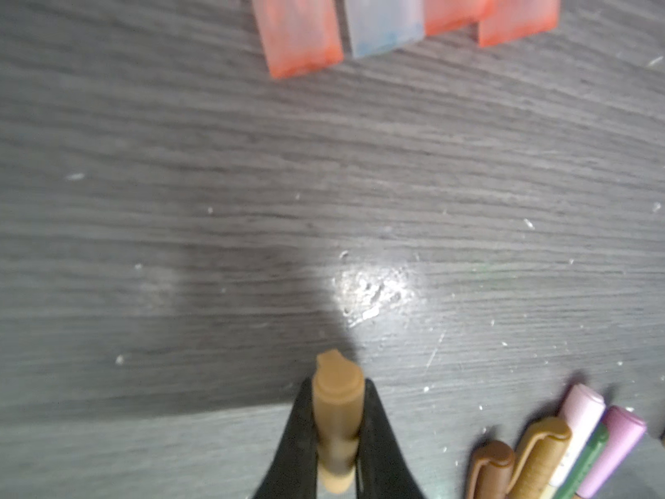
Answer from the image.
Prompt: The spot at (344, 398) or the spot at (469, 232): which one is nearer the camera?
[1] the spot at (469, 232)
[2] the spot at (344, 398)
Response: 2

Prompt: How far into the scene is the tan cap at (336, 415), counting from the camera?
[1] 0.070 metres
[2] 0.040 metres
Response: 1

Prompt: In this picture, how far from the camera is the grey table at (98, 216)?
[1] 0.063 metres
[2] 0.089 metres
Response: 1

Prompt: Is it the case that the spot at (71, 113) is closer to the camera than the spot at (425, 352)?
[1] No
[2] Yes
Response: 2

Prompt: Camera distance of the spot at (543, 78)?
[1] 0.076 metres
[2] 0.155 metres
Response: 1

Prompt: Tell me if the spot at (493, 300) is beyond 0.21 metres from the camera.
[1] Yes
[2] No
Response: 2

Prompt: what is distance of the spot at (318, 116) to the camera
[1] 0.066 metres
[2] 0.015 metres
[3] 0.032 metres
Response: 1

